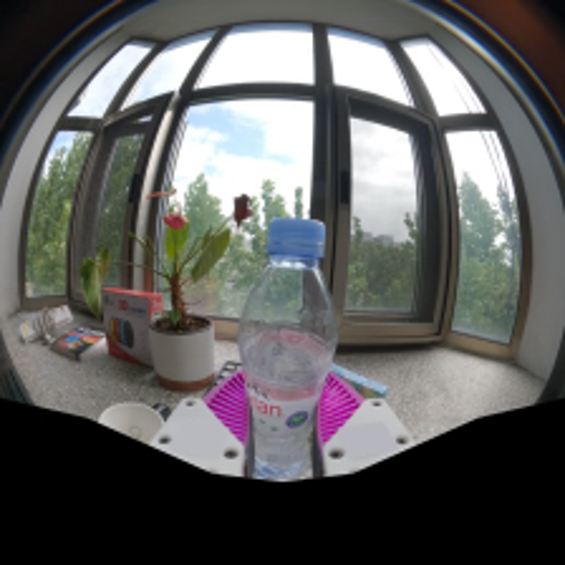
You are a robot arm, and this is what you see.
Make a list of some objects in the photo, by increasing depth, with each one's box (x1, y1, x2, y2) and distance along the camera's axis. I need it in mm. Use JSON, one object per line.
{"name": "white bowl", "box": [98, 404, 164, 444], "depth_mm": 188}
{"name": "potted plant", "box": [131, 194, 252, 391], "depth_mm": 431}
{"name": "red and white box", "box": [101, 288, 161, 366], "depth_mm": 496}

